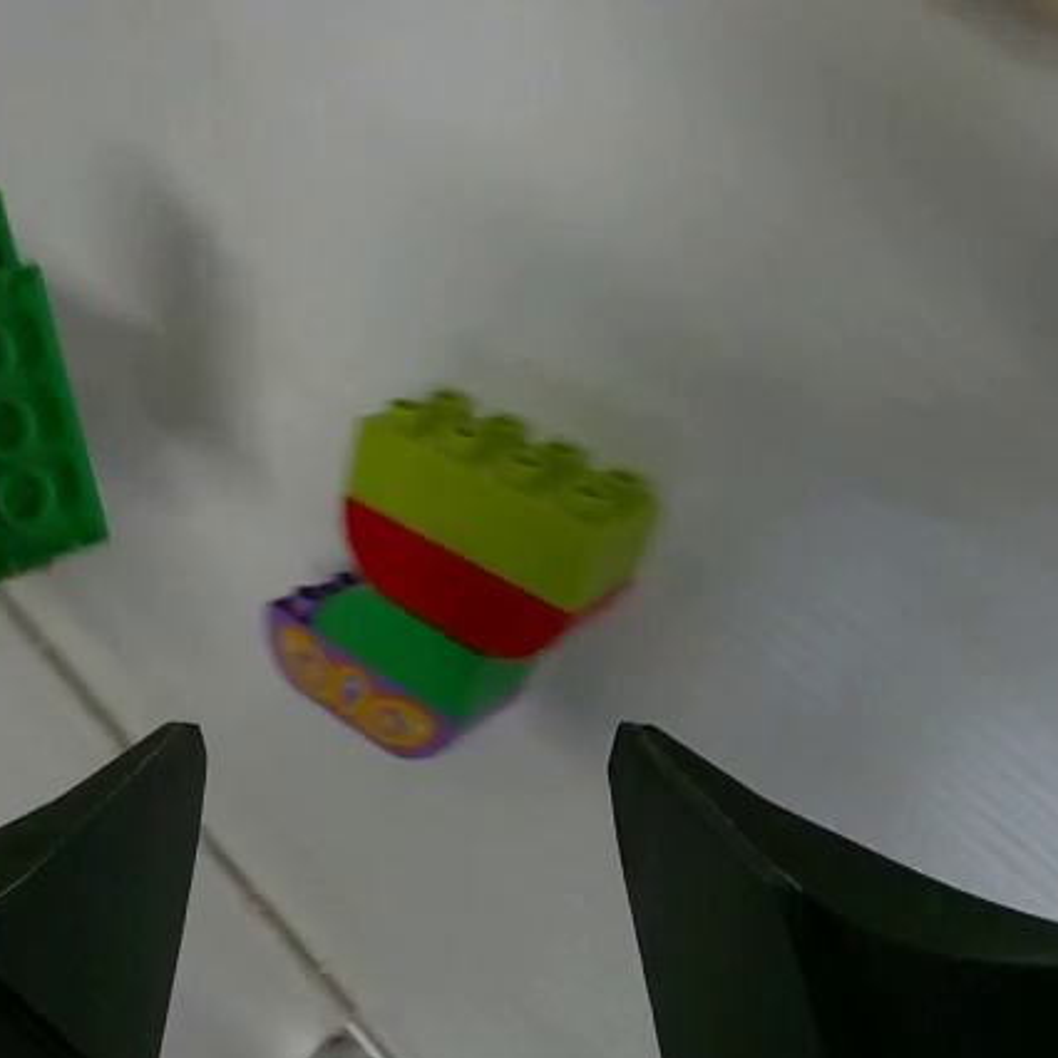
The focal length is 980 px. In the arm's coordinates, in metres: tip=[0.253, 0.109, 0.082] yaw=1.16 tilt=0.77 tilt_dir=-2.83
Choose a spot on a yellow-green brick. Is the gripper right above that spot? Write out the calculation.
Yellow-green brick: pixel (517, 507)
Where the gripper would land: (608, 612)
Gap right in the picture ≈ -0.015 m
Gap up in the picture ≈ 0.024 m
Picture right, in the arm's axes = (cos(yaw), sin(yaw)) = (cos(1.16), sin(1.16)) = (0.399, 0.917)
Picture up, in the arm's axes = (-sin(yaw), cos(yaw)) = (-0.917, 0.399)
Move = gap right * picture right + gap up * picture up = -0.015 * (0.399, 0.917) + 0.024 * (-0.917, 0.399) = (-0.028, -0.004) m
Goal = tip + move = (0.253, 0.109) + (-0.028, -0.004) = (0.225, 0.105) m
Distance to move = sqrt((-0.028)^2 + (-0.004)^2) = 0.028 m
Lined up (within 0.02 m)? 0.028 >= 0.02, so no
